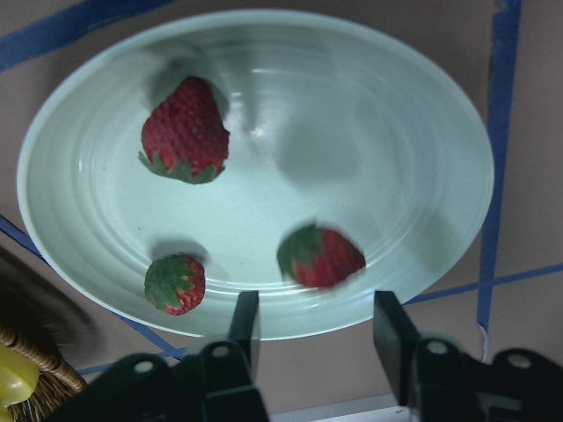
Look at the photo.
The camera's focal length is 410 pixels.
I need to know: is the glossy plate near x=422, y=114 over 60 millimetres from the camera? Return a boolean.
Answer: True
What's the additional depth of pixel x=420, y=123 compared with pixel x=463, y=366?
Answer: Approximately 57 millimetres.
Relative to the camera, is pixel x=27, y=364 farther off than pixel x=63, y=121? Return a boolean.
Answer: True
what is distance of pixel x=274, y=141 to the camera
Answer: Approximately 167 millimetres.
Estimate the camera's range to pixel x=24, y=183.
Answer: Approximately 149 millimetres.
